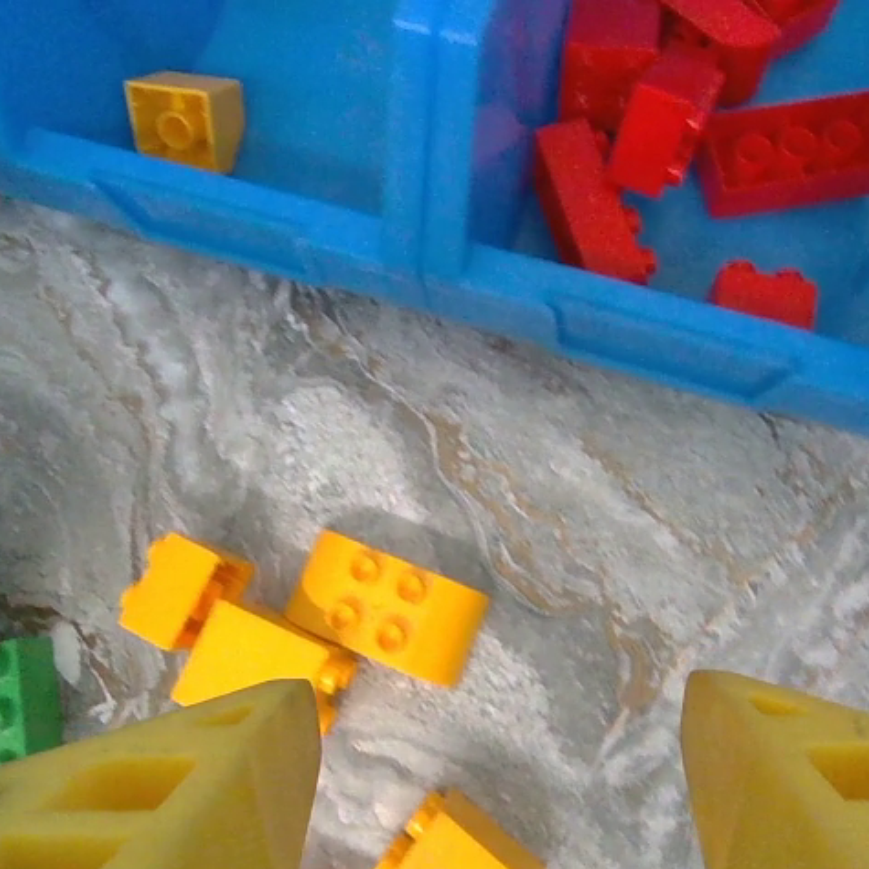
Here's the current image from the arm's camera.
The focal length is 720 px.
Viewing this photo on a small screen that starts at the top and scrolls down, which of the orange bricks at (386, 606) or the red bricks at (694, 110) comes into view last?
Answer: the orange bricks
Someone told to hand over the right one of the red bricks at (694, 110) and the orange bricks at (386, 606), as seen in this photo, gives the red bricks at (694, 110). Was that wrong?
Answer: no
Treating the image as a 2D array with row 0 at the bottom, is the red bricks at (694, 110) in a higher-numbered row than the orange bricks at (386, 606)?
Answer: yes
